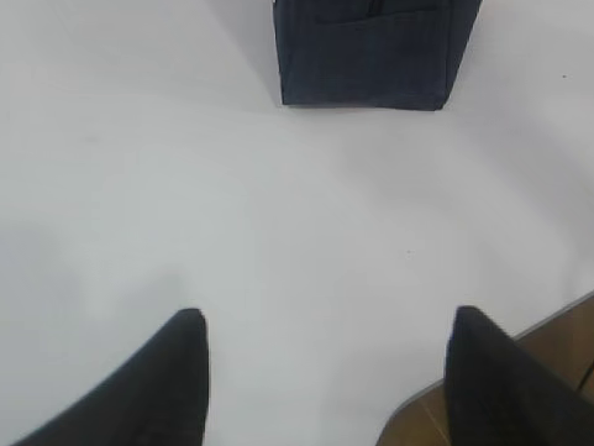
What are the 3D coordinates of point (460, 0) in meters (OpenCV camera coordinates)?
(0.103, -0.141, 0.377)

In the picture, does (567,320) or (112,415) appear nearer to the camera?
(112,415)

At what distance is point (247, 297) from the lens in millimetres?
377

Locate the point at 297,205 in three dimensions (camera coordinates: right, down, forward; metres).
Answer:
(0.000, -0.012, 0.407)

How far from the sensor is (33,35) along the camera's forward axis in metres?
0.496

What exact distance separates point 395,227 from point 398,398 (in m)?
0.108

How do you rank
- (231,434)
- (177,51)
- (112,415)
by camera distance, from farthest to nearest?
(177,51) > (231,434) > (112,415)

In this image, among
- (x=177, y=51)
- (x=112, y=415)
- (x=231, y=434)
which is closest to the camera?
(x=112, y=415)

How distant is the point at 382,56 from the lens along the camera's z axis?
40.2 cm

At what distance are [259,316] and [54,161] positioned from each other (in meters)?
0.188

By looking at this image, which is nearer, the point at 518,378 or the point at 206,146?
the point at 518,378

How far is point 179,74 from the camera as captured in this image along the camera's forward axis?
46.9cm

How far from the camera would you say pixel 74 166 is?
1.405 ft

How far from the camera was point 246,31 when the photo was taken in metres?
0.490

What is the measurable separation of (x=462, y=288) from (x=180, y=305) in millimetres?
173

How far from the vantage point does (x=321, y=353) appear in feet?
1.175

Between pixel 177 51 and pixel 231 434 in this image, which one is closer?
pixel 231 434

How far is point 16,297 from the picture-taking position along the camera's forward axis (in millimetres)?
381

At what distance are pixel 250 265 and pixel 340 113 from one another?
13.7 centimetres

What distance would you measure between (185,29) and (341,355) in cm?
29.5

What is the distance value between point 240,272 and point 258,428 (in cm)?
9.3

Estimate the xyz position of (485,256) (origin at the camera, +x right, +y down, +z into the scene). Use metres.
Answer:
(0.120, 0.021, 0.385)

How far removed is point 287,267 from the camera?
1.265ft
